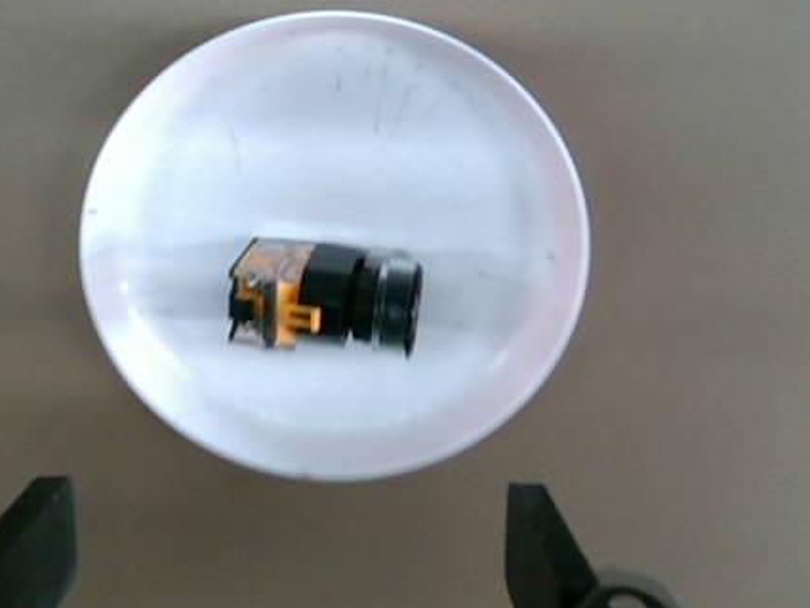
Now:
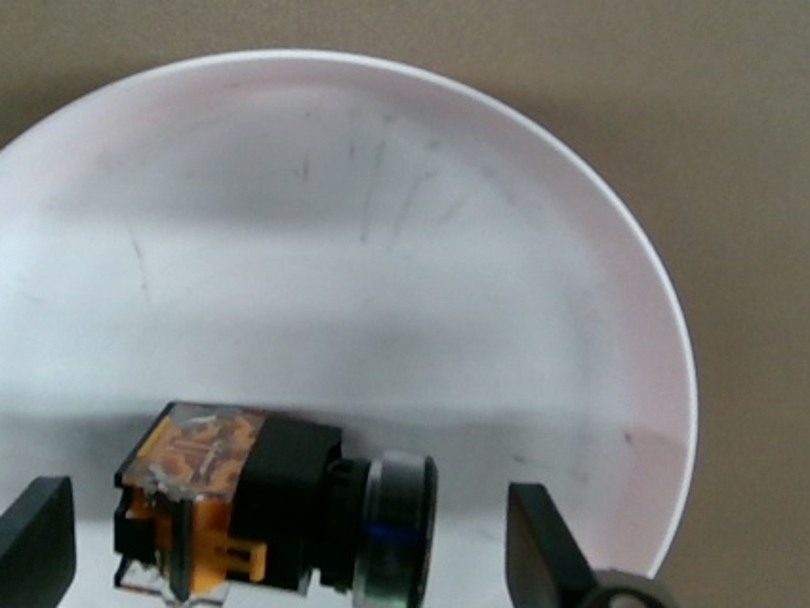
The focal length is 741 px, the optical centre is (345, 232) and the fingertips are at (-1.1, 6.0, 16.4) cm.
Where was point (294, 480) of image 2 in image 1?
[336, 272]
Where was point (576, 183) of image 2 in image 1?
[508, 90]
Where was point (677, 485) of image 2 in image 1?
[577, 286]
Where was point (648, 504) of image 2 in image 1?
[562, 297]
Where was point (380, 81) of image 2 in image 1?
[383, 28]
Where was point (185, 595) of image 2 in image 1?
[272, 342]
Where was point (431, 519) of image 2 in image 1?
[417, 299]
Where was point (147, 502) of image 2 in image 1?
[248, 285]
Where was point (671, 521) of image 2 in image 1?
[575, 306]
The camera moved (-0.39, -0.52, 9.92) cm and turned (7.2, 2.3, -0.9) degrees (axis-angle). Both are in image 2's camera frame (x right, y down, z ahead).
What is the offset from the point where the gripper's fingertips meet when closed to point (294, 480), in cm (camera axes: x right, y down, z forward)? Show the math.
Match in image 1: (336, 272)
Lens distortion: small
Corrected for the turn = (336, 272) rotated by (-7.2, -2.3, 0.9) degrees = (304, 366)
Parallax in y = 366 - 480 = -114 px
Pixels from centre = 366 - 232 = 134 px
Depth = (focal length · move down - pixels from centre · move ahead) / parallax = (741 · (-0.52) - 134 · 9.92) / (-114) = (-385.32 - 1329.28) / (-114) = -1714.6 / (-114) = 15.0 cm
Right of the camera = (x - centre x) · depth / focal length = (294 - 345) · 15.0 / 741 = -1.0 cm
Down from the camera = (y - centre y) · depth / focal length = (480 - 232) · 15.0 / 741 = 5.0 cm
Offset = (right, down, depth) - fingertips = (-1.0, 5.0, 15.0) - (-1.1, 6.0, 16.4) = (0.1, -1.0, -1.4) cm
Between the fingers? maybe
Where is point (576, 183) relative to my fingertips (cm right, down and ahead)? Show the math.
Match in image 1: (508, 90)
Lens distortion: small
Corrected for the turn = (508, 90) rotated by (-7.2, -2.3, 0.9) degrees = (476, 188)
Parallax in x = 476 - 576 = -100 px
Pixels from centre = 476 - 345 = 131 px
Depth = (focal length · move right - pixels from centre · move ahead) / parallax = (741 · (-0.39) - 131 · 9.92) / (-100) = (-288.99 - 1299.52) / (-100) = -1588.51 / (-100) = 15.9 cm
Right of the camera = (x - centre x) · depth / focal length = (576 - 345) · 15.9 / 741 = 5.0 cm
Down from the camera = (y - centre y) · depth / focal length = (183 - 232) · 15.9 / 741 = -1.1 cm
Offset = (right, down, depth) - fingertips = (5.0, -1.1, 15.9) - (-1.1, 6.0, 16.4) = (6.1, -7.1, -0.5) cm
Between the fingers? no
